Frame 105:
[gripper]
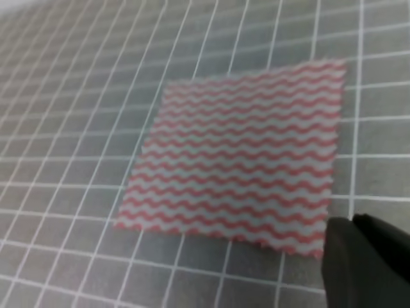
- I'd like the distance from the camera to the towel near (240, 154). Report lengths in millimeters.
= 387
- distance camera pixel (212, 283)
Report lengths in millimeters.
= 326
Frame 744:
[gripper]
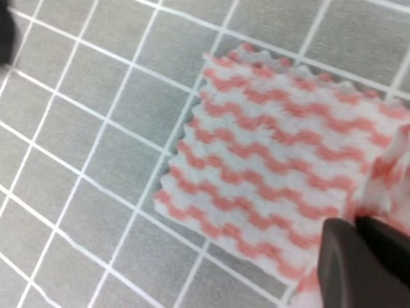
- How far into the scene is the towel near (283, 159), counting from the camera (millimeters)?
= 201
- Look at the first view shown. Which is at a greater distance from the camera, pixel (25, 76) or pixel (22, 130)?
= pixel (25, 76)
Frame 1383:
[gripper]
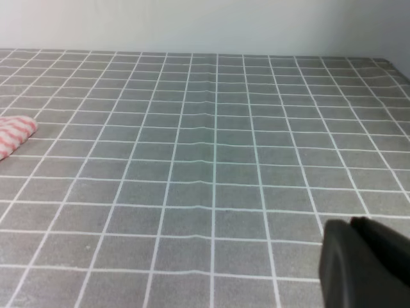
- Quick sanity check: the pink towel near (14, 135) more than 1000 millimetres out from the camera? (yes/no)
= no
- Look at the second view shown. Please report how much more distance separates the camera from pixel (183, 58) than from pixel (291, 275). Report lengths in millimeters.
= 40
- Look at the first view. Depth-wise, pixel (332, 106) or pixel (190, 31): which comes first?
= pixel (332, 106)
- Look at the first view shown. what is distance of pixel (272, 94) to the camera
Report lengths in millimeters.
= 413
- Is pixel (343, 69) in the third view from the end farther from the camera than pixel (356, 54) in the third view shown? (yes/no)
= no
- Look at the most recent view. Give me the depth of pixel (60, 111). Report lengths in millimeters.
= 523
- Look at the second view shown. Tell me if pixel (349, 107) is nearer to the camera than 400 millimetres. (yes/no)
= yes
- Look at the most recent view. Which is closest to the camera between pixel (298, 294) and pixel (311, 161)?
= pixel (298, 294)
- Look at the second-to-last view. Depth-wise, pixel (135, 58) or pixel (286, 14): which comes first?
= pixel (286, 14)
